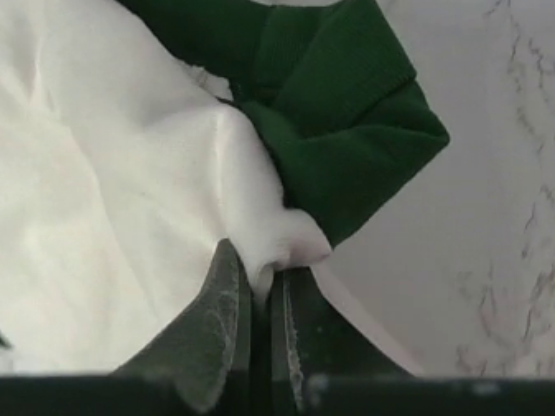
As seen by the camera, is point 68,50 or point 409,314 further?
point 409,314

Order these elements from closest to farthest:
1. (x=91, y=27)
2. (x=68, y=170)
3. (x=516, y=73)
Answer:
(x=91, y=27), (x=68, y=170), (x=516, y=73)

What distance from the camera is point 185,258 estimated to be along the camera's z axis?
16.5 centimetres

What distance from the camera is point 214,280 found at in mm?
119

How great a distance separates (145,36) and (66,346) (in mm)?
121

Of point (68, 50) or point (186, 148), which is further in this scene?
point (68, 50)

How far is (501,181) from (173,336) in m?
0.191

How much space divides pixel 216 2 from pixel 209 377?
0.465 ft

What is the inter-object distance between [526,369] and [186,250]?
162 millimetres

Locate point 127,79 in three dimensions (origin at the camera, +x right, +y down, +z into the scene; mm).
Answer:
(-42, -36, 177)

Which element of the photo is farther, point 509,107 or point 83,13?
point 509,107

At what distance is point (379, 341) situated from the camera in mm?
278

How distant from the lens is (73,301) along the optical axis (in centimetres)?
22.9

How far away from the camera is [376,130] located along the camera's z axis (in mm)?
156

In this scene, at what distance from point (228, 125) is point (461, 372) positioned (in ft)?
0.556

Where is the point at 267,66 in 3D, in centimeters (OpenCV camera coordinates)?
(-0.3, -4.1, 18.6)

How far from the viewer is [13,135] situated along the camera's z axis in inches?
8.41

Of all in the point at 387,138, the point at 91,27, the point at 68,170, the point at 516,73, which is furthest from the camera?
the point at 516,73

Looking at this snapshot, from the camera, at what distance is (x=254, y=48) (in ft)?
0.618

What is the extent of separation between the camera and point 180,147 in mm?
160

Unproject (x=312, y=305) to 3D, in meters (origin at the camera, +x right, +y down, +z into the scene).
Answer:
(0.006, 0.016, 0.105)

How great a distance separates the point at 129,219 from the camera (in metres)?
0.177

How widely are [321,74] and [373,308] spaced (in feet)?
0.467
